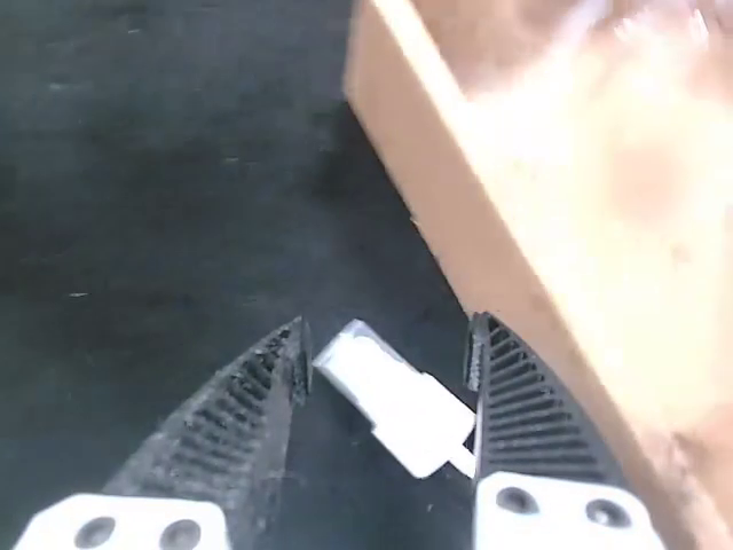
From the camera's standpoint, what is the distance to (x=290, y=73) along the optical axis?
7.55 inches

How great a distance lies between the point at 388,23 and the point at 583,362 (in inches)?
3.70

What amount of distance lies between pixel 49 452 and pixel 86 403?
1.6cm

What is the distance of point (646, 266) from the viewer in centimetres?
18.0

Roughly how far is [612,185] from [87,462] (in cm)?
19.3

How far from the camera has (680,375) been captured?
17.1cm

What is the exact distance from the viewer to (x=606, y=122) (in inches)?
7.62

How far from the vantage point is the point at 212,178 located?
0.584ft

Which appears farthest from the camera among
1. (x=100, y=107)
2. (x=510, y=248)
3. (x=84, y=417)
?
(x=100, y=107)

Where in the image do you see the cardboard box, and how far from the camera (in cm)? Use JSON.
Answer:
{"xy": [458, 219], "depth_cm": 14.4}

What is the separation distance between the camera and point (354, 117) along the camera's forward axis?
190mm

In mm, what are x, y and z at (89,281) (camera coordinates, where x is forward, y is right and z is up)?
(164, -85, -4)

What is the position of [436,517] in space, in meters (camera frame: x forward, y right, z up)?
(0.153, 0.023, -0.073)

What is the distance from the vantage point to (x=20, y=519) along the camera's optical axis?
144 millimetres

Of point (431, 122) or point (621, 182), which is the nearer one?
point (431, 122)

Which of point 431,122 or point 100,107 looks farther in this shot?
point 100,107

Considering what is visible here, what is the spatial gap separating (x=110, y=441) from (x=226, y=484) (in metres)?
0.086

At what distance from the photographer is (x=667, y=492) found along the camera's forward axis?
0.106 metres
